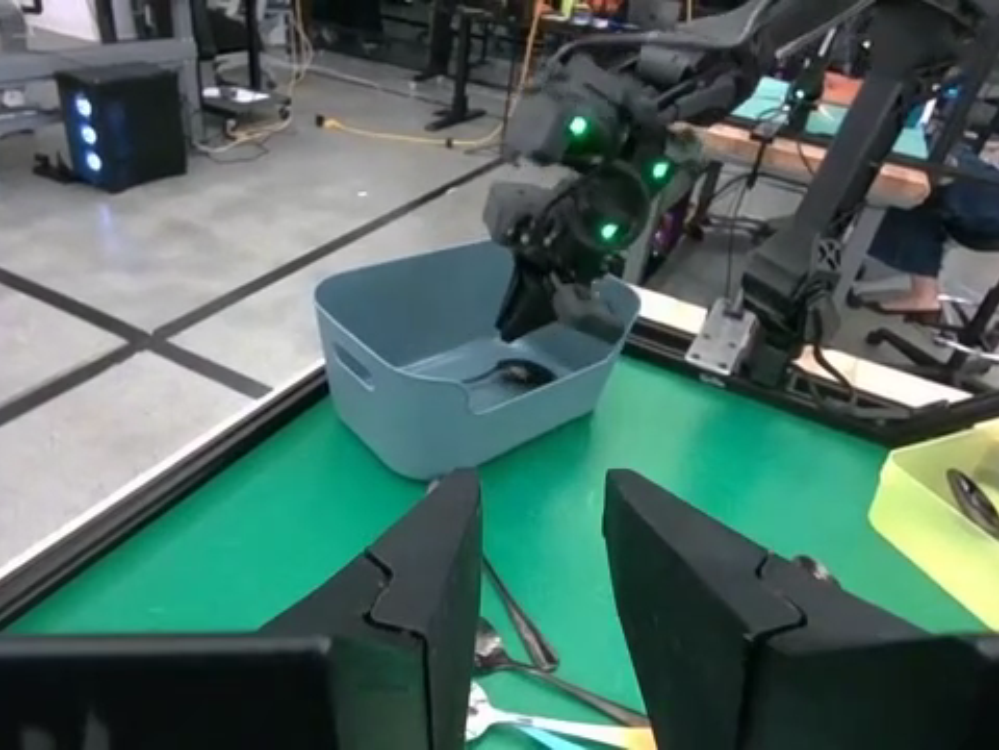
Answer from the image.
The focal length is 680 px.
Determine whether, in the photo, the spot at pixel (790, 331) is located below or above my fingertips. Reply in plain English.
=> In the photo, the spot at pixel (790, 331) is above the fingertips.
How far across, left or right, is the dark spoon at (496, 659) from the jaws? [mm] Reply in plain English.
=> 2 millimetres left to line up with the dark spoon at (496, 659).
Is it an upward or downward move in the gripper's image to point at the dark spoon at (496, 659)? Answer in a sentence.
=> Go down to aim at the dark spoon at (496, 659).
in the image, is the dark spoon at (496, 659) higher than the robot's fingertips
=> No.
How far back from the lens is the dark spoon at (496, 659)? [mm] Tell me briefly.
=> Roughly 420 millimetres.
